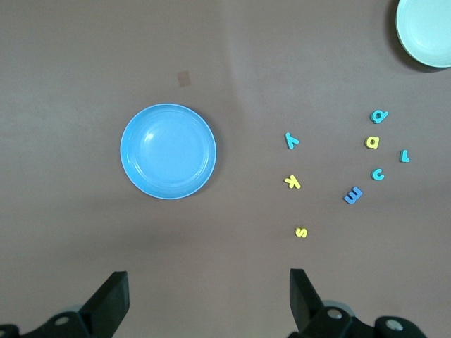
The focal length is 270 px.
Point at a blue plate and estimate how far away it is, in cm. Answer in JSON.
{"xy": [168, 146], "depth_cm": 57.8}
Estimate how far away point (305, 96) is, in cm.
56.9
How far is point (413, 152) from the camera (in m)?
0.59
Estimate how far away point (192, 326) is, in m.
0.65
